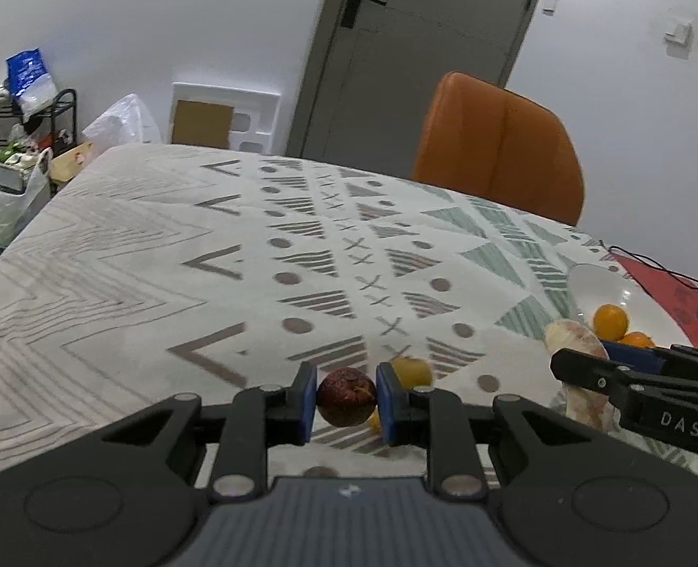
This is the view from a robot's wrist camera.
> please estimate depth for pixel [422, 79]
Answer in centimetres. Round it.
149 cm
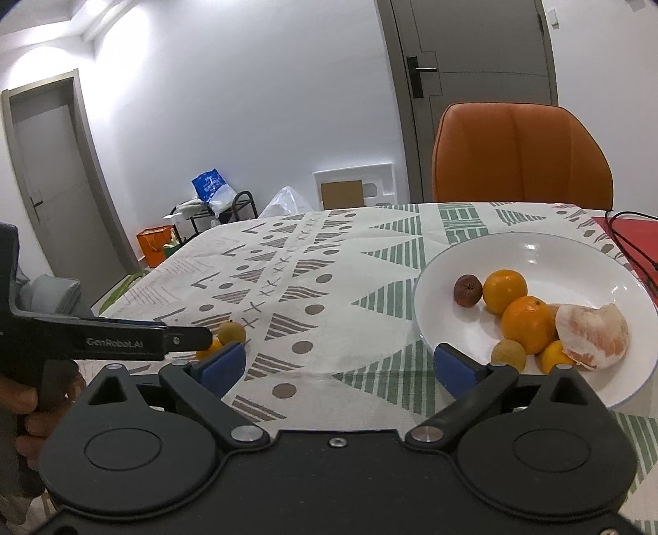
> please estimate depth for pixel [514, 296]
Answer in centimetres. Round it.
21 cm
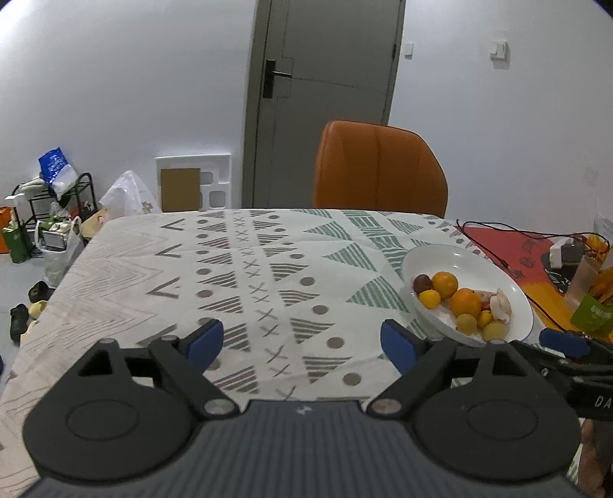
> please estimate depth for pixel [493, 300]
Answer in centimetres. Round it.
28 cm
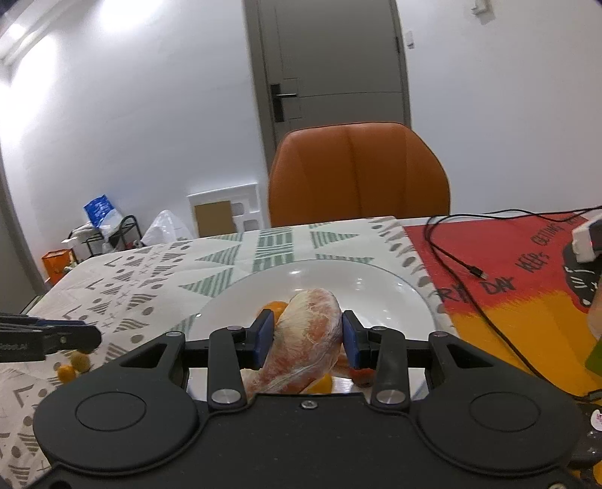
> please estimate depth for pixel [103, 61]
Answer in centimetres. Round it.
118 cm
